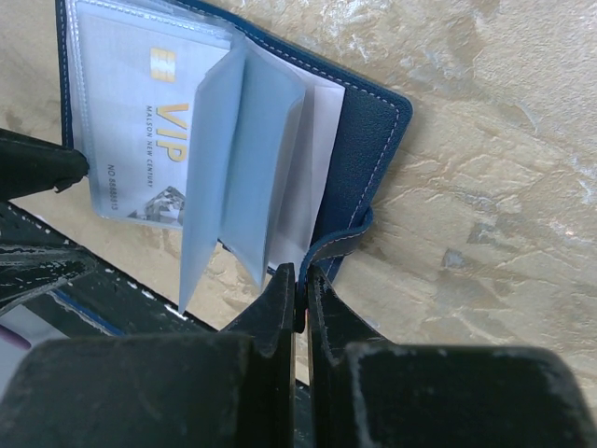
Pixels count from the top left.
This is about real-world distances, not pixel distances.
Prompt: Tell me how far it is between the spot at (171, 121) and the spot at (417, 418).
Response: That's roughly 141 mm.

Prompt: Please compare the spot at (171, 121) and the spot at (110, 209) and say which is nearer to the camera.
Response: The spot at (171, 121) is closest.

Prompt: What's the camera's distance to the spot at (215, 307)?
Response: 223 mm.

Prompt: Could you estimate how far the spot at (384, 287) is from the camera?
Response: Its depth is about 165 mm.

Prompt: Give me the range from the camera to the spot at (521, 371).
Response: Roughly 32 mm from the viewpoint.

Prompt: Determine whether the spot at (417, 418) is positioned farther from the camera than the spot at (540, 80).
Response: no

